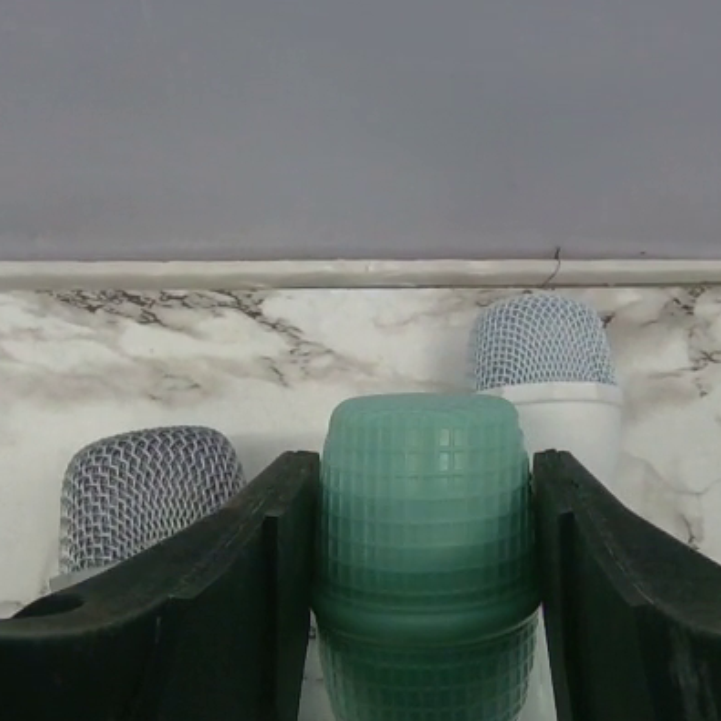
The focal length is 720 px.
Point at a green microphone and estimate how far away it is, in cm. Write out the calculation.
Location: (424, 588)
Edges: (313, 601), (537, 601)
Size in pixels = 537 − 313 = 224 px
Physical size ≈ 3.8 cm
Distance = focal length × physical size ÷ size in pixels = 720 × 3.8 ÷ 224 = 12.2 cm
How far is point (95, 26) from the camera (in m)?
0.136
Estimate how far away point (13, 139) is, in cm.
16.4
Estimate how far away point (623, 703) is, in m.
0.070
